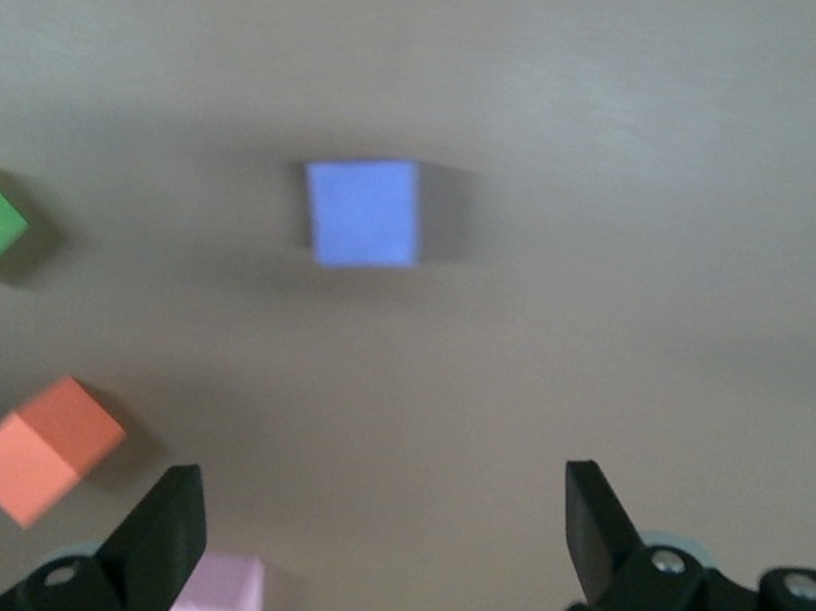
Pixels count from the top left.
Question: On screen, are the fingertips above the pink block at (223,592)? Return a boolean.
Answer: True.

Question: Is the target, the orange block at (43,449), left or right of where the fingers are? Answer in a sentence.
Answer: For alignment with the orange block at (43,449), the direction of travel is left.

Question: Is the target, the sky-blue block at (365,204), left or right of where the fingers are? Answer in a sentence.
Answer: For alignment with the sky-blue block at (365,204), the direction of travel is left.

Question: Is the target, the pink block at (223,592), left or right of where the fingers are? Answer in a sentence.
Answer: For alignment with the pink block at (223,592), the direction of travel is left.

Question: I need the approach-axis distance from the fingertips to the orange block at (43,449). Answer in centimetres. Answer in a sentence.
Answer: Along the gripper's pointing direction, the orange block at (43,449) lies ahead of the fingertips by 23 cm.

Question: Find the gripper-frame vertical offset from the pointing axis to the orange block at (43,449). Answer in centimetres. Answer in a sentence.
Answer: The up/down offset of the orange block at (43,449) from the tool axis, in the gripper's frame, is 10 cm down.

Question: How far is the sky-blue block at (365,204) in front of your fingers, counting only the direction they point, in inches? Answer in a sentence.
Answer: Looking down the gripper's axis, the fingertips are behind the sky-blue block at (365,204) by 8 in.

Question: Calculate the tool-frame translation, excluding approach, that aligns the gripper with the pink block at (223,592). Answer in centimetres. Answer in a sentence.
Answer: The alignment correction needed for the pink block at (223,592) in the gripper's frame is 14 cm left and 23 cm down.

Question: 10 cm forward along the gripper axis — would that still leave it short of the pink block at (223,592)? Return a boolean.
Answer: true

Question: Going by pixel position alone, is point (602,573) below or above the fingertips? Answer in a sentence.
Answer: Point (602,573) appears below the fingertips in the photo.

